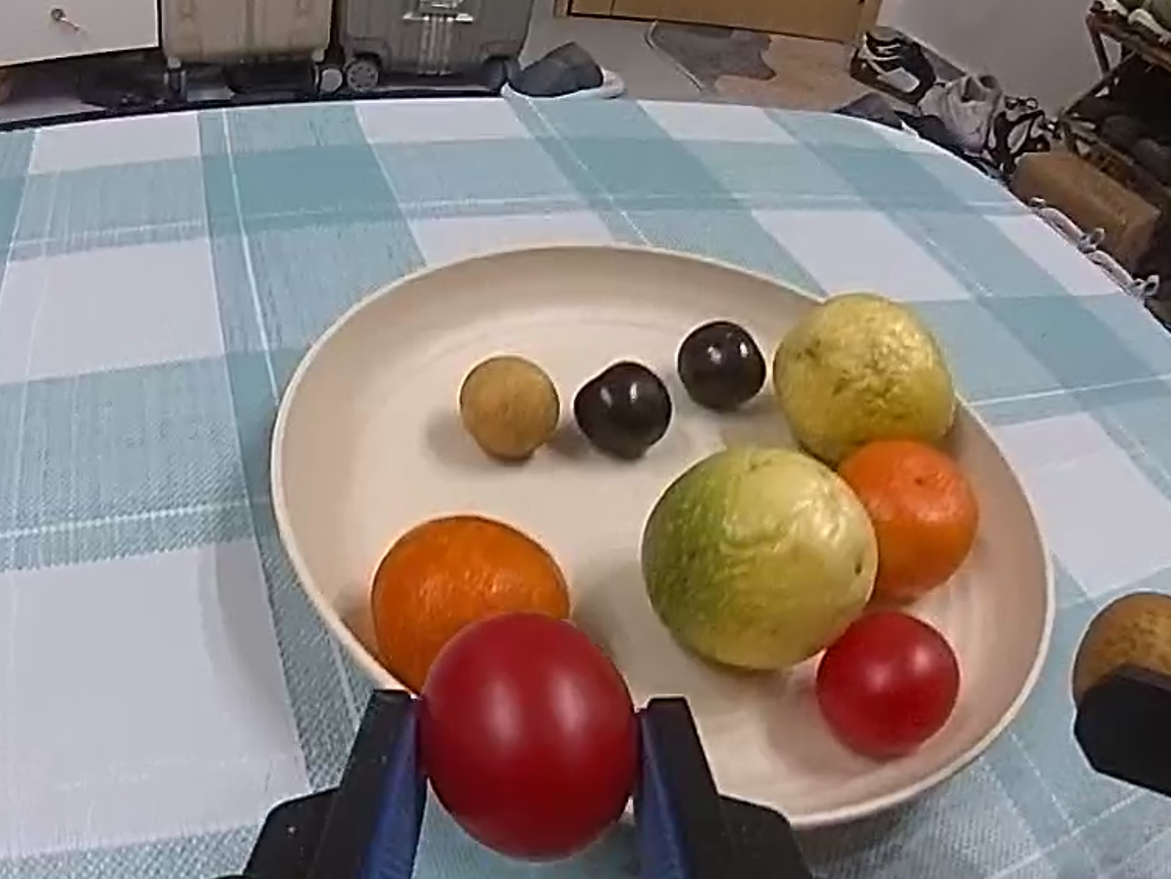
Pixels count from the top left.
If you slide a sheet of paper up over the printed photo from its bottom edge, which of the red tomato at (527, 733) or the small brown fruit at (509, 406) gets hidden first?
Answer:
the red tomato
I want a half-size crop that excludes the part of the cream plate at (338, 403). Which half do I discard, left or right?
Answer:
left
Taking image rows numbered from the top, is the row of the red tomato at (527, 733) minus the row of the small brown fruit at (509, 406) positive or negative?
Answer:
positive
